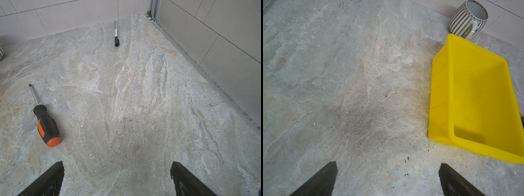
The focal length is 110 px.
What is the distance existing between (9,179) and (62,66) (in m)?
0.255

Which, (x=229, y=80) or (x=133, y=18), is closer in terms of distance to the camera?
(x=229, y=80)

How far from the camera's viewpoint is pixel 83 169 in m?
0.168

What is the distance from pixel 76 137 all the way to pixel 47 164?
0.198ft

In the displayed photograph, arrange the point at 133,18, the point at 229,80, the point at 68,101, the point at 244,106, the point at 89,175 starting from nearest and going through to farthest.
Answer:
the point at 89,175 → the point at 68,101 → the point at 244,106 → the point at 229,80 → the point at 133,18

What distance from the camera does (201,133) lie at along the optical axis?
8.18 inches

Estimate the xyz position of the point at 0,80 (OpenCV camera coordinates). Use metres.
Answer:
(-0.363, -0.047, 0.268)

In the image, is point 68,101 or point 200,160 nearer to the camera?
point 200,160

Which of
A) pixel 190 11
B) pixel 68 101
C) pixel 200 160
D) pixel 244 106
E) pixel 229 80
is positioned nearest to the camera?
pixel 200 160

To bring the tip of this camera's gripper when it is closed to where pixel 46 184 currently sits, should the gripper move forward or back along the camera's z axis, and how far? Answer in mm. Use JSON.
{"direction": "back", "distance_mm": 30}

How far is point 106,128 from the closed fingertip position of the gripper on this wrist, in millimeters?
119

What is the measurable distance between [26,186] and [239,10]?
19.20 inches

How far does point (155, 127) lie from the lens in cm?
21.1

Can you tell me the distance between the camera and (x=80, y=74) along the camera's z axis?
28.2cm

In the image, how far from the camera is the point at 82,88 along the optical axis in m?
0.256

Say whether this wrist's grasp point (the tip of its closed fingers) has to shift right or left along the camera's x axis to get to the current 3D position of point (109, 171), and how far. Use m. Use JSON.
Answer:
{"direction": "left", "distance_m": 0.022}

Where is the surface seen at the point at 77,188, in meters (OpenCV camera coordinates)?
(-0.082, 0.130, 0.154)

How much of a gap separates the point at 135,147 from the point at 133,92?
0.370 feet

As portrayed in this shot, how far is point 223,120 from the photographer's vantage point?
225 mm

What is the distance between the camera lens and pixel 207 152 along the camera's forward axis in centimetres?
19.2

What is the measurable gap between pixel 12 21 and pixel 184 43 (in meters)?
0.585

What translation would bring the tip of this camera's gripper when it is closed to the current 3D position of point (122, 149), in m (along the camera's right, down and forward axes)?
(-0.002, 0.029, 0.096)

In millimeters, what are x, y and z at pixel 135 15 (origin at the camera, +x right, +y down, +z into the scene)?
(16, -317, 468)

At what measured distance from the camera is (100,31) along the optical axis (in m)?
0.401

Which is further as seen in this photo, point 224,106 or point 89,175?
point 224,106

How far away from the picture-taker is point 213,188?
16.6cm

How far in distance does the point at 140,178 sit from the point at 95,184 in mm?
70
